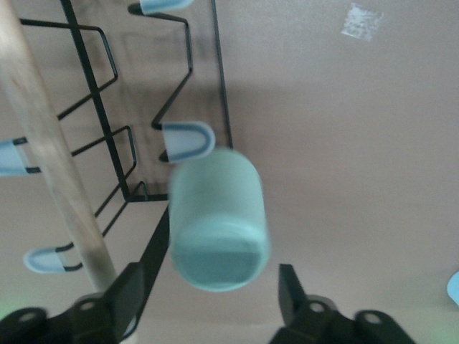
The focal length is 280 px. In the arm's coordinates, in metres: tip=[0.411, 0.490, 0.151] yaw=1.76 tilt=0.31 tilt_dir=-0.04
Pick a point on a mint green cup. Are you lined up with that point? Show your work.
Mint green cup: pixel (216, 218)
Where the gripper would land: (215, 261)
Error right in the picture: about 0.001 m
Error up in the picture: about 0.028 m
Picture right, in the arm's axes = (cos(yaw), sin(yaw)) = (cos(1.76), sin(1.76)) = (-0.188, 0.982)
Picture up, in the arm's axes = (-sin(yaw), cos(yaw)) = (-0.982, -0.188)
Move = error right * picture right + error up * picture up = 0.001 * (-0.188, 0.982) + 0.028 * (-0.982, -0.188) = (-0.028, -0.004) m
Goal = tip + move = (0.411, 0.490) + (-0.028, -0.004) = (0.383, 0.486) m
Distance to move = sqrt((-0.028)^2 + (-0.004)^2) = 0.028 m
Lined up (within 0.02 m)? 0.028 >= 0.02, so no
